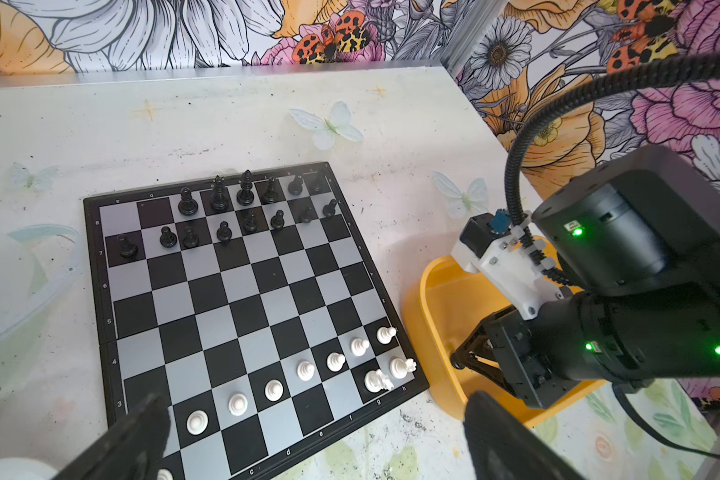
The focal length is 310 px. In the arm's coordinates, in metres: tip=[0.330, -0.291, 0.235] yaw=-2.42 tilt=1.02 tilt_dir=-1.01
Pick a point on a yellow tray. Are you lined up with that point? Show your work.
Yellow tray: pixel (452, 298)
Spot straight below the gripper: (253, 427)
Error right in the picture ~ 0.239 m
Error up in the picture ~ 0.134 m
Picture right, in the arm's axes = (cos(yaw), sin(yaw)) = (cos(-2.42), sin(-2.42)) = (-0.751, -0.661)
Picture up, in the arm's axes = (-sin(yaw), cos(yaw)) = (0.661, -0.751)
Move = error right * picture right + error up * picture up = 0.239 * (-0.751, -0.661) + 0.134 * (0.661, -0.751) = (-0.091, -0.259) m
New position = tip + move = (0.330, -0.291) + (-0.091, -0.259) = (0.239, -0.550) m
Length of the move = sqrt((-0.091)**2 + (-0.259)**2) = 0.275 m
Lined up (within 0.02 m)? 0.275 >= 0.02, so no
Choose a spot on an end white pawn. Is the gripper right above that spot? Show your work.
End white pawn: pixel (307, 367)
Spot straight below the gripper: (253, 427)
Error right in the picture ~ 0.042 m
Error up in the picture ~ 0.043 m
Picture right, in the arm's axes = (cos(yaw), sin(yaw)) = (cos(-2.42), sin(-2.42)) = (-0.751, -0.661)
Picture up, in the arm's axes = (-sin(yaw), cos(yaw)) = (0.661, -0.751)
Move = error right * picture right + error up * picture up = 0.042 * (-0.751, -0.661) + 0.043 * (0.661, -0.751) = (-0.003, -0.060) m
New position = tip + move = (0.330, -0.291) + (-0.003, -0.060) = (0.327, -0.351) m
Length of the move = sqrt((-0.003)**2 + (-0.060)**2) = 0.060 m
Lined up (within 0.02 m)? 0.060 >= 0.02, so no
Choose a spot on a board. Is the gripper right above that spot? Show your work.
Board: pixel (213, 314)
Spot straight below the gripper: (253, 427)
Error right in the picture ~ -0.047 m
Error up in the picture ~ 0.088 m
Picture right, in the arm's axes = (cos(yaw), sin(yaw)) = (cos(-2.42), sin(-2.42)) = (-0.751, -0.661)
Picture up, in the arm's axes = (-sin(yaw), cos(yaw)) = (0.661, -0.751)
Move = error right * picture right + error up * picture up = -0.047 * (-0.751, -0.661) + 0.088 * (0.661, -0.751) = (0.093, -0.035) m
New position = tip + move = (0.330, -0.291) + (0.093, -0.035) = (0.423, -0.326) m
Length of the move = sqrt(0.093**2 + (-0.035)**2) = 0.099 m
Lined up (within 0.02 m)? 0.099 >= 0.02, so no
